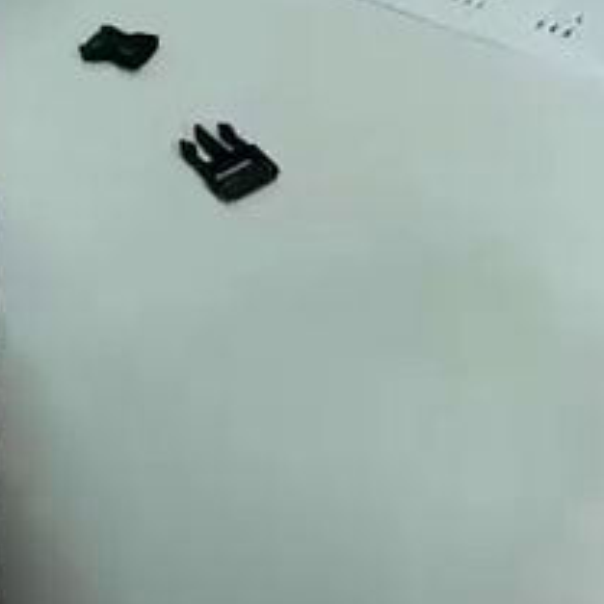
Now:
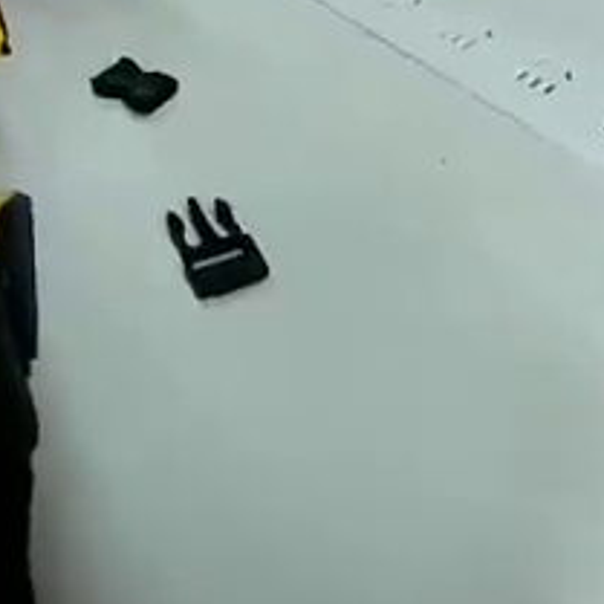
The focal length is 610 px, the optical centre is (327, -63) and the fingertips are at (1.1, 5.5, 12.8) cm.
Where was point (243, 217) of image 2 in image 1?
[244, 132]
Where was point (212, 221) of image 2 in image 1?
[219, 140]
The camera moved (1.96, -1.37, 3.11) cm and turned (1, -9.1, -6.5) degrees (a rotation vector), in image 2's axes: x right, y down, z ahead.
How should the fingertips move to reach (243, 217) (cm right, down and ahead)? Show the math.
In image 1: (244, 132)
Lens distortion: too large to triangulate
Estimated depth ≈ 15.9 cm
Right of the camera ≈ -2.4 cm
Down from the camera ≈ 8.0 cm
From the fingertips = (right, down, depth) − fingertips = (-2.4, 8.0, 15.9) − (1.1, 5.5, 12.8) = (-3.5, 2.5, 3.1) cm
Between the fingers? no
